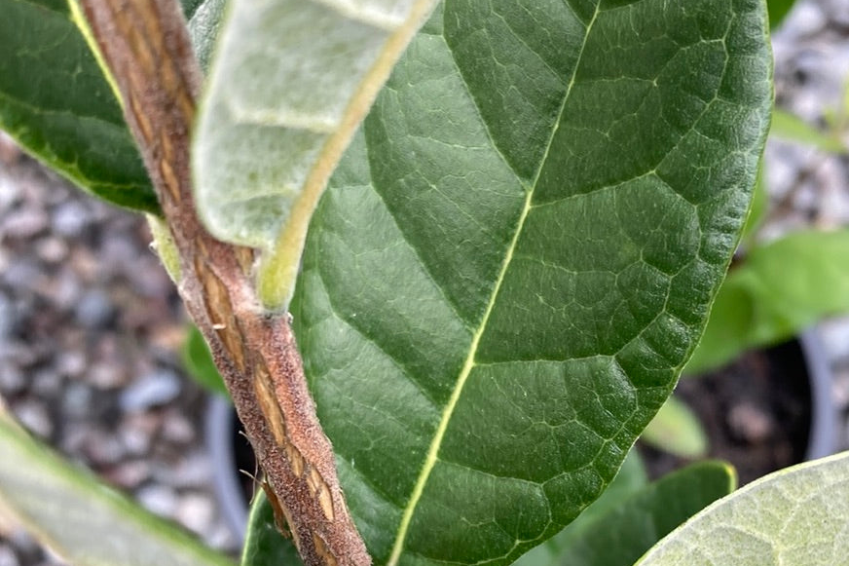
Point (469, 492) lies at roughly 13.6 centimetres from the camera.
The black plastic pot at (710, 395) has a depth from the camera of 39.2 centimetres.
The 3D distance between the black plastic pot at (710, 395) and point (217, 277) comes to 28.8 centimetres.
